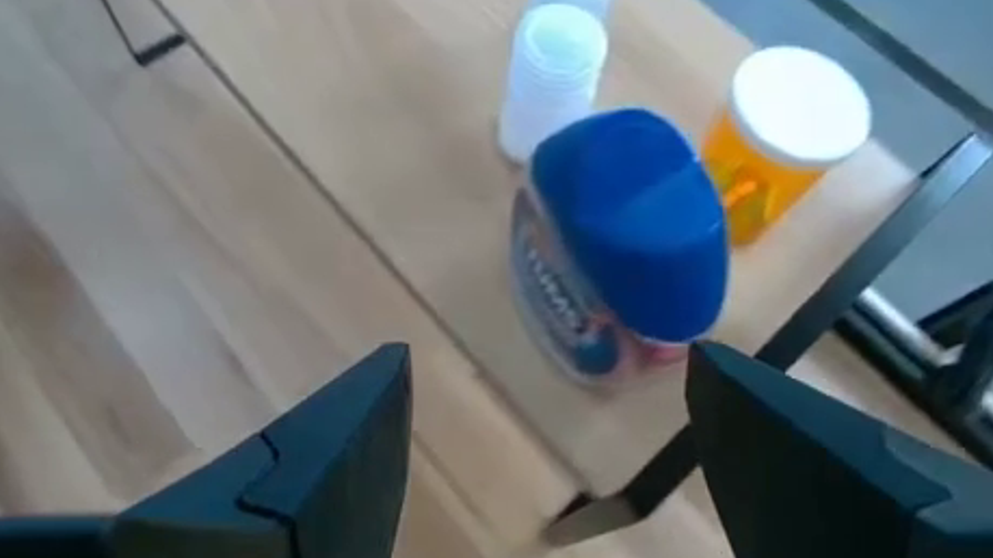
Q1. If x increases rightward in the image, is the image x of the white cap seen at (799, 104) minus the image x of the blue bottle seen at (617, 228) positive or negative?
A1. positive

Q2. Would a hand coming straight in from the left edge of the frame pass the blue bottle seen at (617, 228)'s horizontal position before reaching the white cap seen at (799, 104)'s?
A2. yes

